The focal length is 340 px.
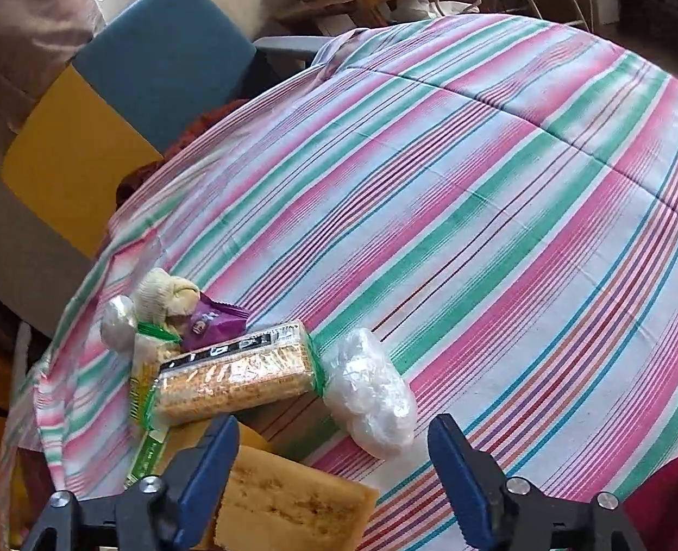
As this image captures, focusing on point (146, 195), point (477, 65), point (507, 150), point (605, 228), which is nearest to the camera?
point (605, 228)

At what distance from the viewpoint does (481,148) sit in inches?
8.98

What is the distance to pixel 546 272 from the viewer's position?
162 millimetres

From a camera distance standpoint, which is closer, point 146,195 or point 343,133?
point 343,133

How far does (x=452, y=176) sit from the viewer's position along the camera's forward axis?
0.739ft

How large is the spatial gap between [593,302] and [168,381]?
24.1 centimetres

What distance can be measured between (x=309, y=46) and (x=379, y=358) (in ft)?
2.083

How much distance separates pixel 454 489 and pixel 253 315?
0.616 feet

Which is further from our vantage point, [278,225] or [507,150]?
[278,225]

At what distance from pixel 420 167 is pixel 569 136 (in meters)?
0.129

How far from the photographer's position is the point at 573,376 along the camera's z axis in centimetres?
12.9

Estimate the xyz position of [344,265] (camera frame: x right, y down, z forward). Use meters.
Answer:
(0.004, -0.007, 0.224)

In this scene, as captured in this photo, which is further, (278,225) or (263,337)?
(278,225)

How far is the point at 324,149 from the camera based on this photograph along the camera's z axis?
0.999ft

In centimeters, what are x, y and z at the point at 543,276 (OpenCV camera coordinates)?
(11.4, -0.4, 16.2)

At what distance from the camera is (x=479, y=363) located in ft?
0.507

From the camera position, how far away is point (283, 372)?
0.532 ft

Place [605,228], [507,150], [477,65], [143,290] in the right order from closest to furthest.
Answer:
[605,228]
[507,150]
[143,290]
[477,65]

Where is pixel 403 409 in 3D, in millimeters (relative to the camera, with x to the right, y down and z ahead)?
(26, 52, 122)

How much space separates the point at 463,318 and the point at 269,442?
13.3 cm

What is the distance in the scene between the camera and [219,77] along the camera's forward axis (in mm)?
718

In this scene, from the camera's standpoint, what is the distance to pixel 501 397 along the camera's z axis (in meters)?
0.141

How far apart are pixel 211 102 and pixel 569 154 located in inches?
32.48
